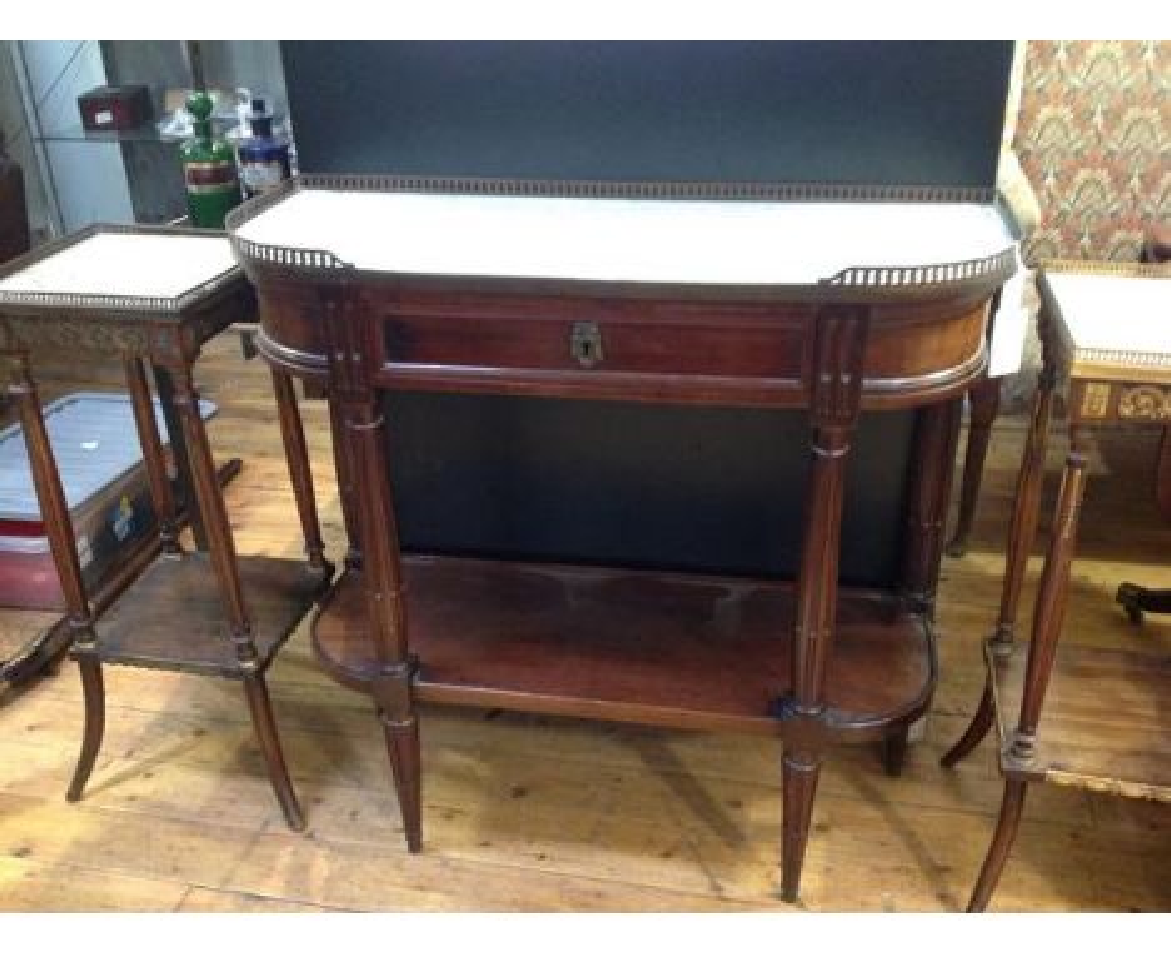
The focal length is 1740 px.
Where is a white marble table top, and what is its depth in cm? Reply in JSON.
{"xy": [626, 233], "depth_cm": 235.1}
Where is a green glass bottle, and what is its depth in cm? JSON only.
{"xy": [208, 168], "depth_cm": 320.7}
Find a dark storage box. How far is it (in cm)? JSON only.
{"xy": [113, 106], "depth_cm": 420.9}
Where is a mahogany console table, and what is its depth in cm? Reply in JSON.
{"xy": [634, 344], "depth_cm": 220.4}
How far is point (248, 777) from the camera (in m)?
2.786
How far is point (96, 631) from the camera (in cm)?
270.0
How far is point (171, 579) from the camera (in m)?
2.826
